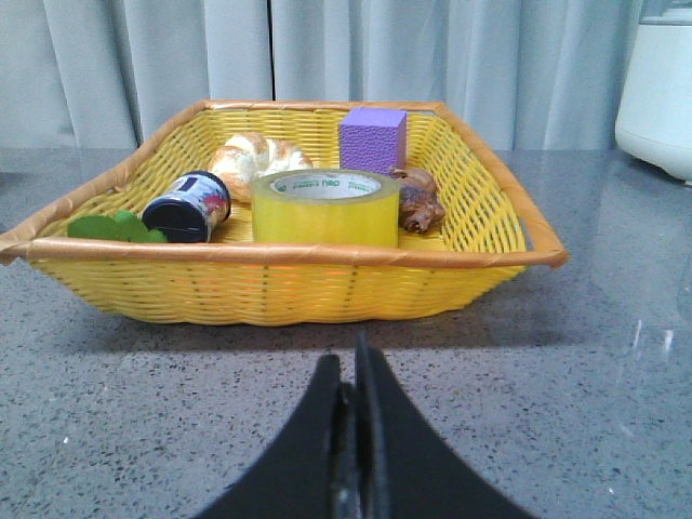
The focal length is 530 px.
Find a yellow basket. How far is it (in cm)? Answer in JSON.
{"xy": [229, 280], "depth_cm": 27.0}
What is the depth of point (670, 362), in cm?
28.5
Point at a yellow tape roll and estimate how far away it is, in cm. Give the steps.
Position in the image: (314, 205)
Endpoints: (252, 204), (398, 209)
Span in pixels = sqrt((398 - 252)^2 + (209 - 204)^2) = 146 px
Real span: about 10.2 cm
Depth = focal length * real span / span in pixels = 530 * 10.2 / 146 = 37.0 cm
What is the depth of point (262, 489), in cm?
6.7
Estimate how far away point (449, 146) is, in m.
0.510
